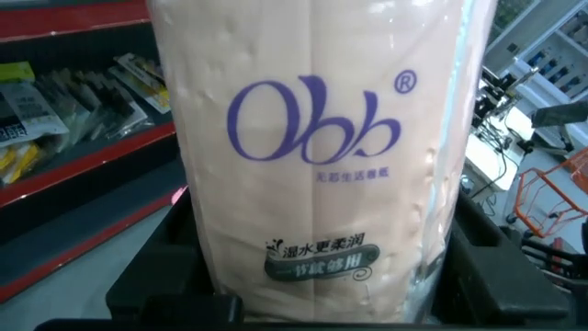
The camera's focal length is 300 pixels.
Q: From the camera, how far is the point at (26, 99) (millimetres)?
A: 701 millimetres from the camera.
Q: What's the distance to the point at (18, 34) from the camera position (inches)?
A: Looks like 18.8 inches.
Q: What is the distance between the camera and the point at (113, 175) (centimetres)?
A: 108.2 centimetres from the camera.
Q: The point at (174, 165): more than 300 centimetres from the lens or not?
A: no
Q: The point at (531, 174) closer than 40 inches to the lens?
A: no
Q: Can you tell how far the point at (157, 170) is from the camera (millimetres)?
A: Roughly 1256 millimetres from the viewpoint.
